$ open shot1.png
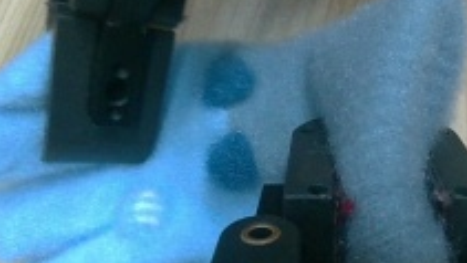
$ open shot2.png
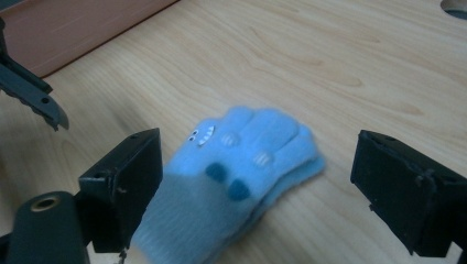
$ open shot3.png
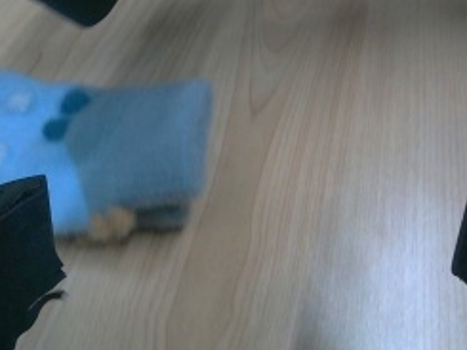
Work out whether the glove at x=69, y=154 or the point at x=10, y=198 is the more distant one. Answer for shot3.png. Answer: the glove at x=69, y=154
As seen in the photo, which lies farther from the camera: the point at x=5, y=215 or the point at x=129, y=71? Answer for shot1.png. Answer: the point at x=5, y=215
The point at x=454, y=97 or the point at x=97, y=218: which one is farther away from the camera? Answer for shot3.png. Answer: the point at x=454, y=97
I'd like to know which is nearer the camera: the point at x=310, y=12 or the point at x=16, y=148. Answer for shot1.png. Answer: the point at x=16, y=148
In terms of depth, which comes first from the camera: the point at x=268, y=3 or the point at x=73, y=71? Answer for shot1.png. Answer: the point at x=73, y=71
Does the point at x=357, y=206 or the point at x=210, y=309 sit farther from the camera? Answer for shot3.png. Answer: the point at x=357, y=206
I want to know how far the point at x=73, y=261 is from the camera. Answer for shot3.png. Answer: ~0.165m
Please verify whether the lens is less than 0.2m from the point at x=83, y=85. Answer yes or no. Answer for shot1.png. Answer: yes
